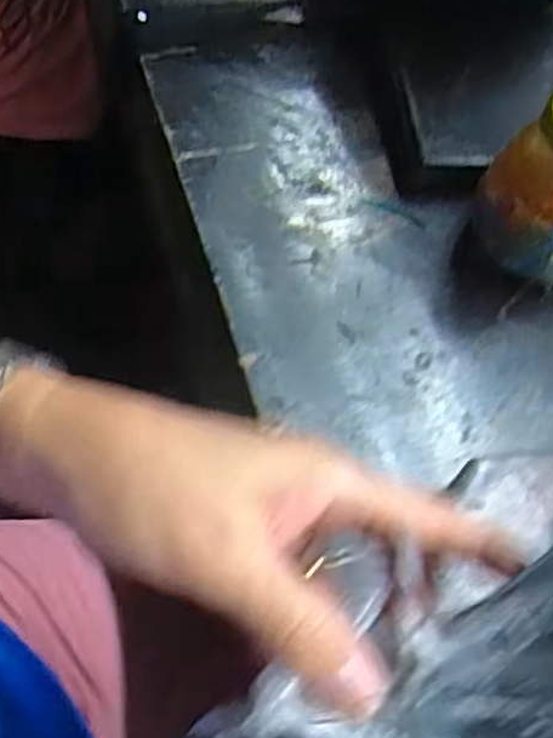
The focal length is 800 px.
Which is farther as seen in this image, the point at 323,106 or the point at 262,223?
the point at 323,106

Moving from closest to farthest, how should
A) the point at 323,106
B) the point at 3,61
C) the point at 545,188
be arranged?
the point at 545,188, the point at 323,106, the point at 3,61

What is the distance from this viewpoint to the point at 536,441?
1.291 feet

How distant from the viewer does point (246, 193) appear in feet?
1.438

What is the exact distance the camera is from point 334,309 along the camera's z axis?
411mm

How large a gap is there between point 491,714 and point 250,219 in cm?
27.9

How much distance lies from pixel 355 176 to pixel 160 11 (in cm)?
16.3

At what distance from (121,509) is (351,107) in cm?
32.5

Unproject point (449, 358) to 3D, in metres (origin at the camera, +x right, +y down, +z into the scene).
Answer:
(0.083, -0.005, 0.409)

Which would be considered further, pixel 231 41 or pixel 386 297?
pixel 231 41

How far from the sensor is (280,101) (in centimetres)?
47.5

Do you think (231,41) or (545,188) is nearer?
(545,188)

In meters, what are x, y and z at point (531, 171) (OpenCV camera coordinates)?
(0.115, -0.090, 0.391)

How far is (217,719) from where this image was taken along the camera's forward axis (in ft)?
0.765

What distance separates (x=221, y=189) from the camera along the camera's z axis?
0.437m

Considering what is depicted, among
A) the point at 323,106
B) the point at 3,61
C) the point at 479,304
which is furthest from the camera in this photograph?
the point at 3,61

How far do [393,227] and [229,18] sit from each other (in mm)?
172

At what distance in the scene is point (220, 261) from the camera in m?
0.407

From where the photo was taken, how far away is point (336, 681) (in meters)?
0.225

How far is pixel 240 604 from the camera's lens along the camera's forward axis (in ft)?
0.716

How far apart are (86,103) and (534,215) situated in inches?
17.44

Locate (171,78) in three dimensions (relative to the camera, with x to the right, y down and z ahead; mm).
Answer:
(-63, -171, 475)

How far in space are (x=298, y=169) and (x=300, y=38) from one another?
0.093 metres
